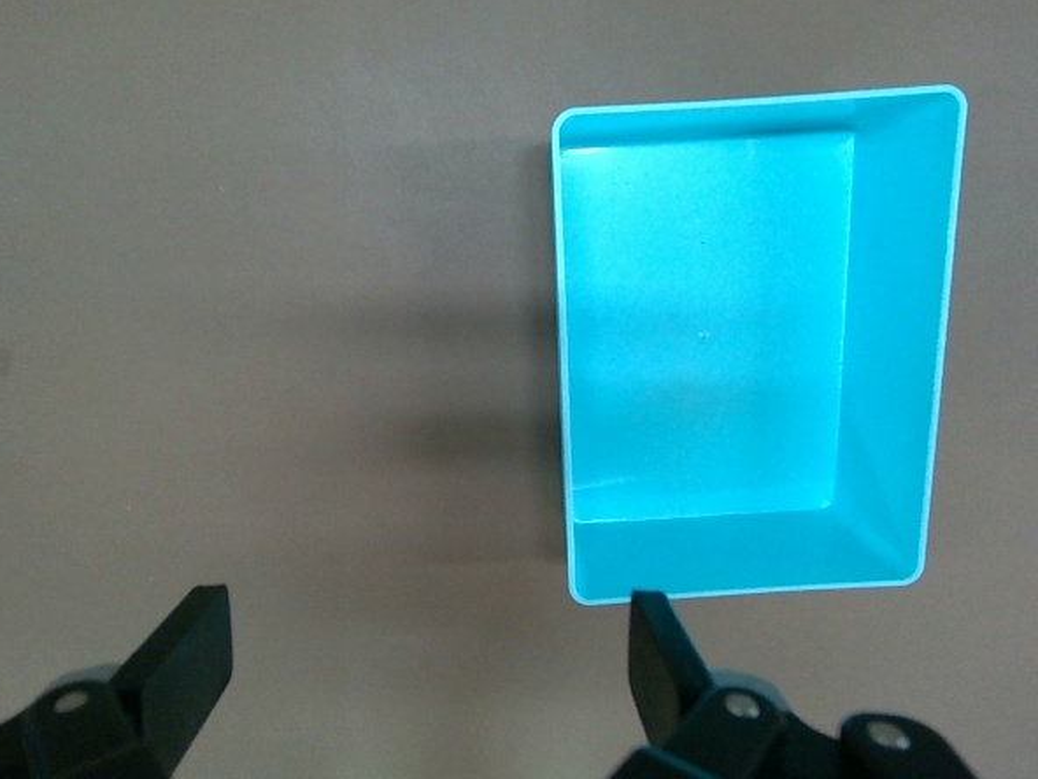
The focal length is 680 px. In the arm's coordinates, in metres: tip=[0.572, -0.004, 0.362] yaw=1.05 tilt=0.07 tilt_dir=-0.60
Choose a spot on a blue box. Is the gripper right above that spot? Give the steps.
Blue box: pixel (754, 248)
Where the gripper would land: (465, 348)
Offset right in the image ≈ 0.218 m
Offset up in the image ≈ 0.073 m
Image right, in the arm's axes = (cos(yaw), sin(yaw)) = (cos(1.05), sin(1.05)) = (0.498, 0.867)
Image up, in the arm's axes = (-sin(yaw), cos(yaw)) = (-0.867, 0.498)
Move = offset right × image right + offset up × image up = 0.218 × (0.498, 0.867) + 0.073 × (-0.867, 0.498) = (0.045, 0.225) m
Target = tip + move = (0.572, -0.004) + (0.045, 0.225) = (0.617, 0.221) m
Length of the move = √(0.045² + 0.225²) = 0.229 m
Lined up (within 0.02 m)? 0.229 ≥ 0.02, so no
